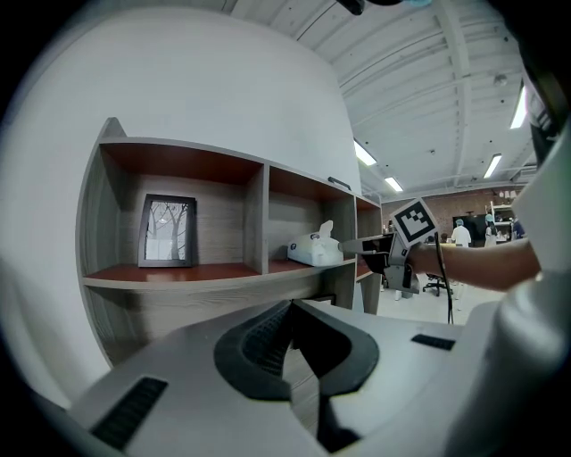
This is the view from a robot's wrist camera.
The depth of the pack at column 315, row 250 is 11.4 inches.
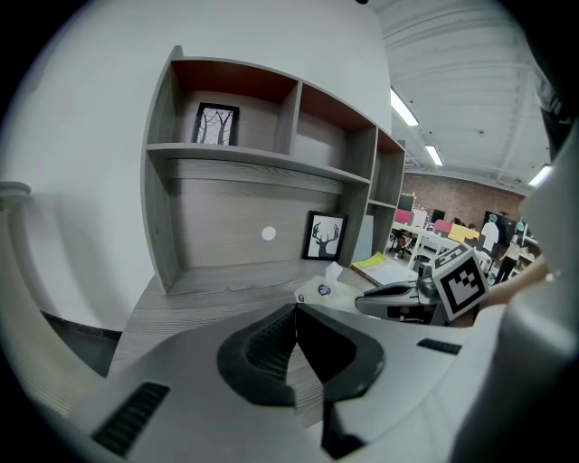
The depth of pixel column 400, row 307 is 5.7 inches.
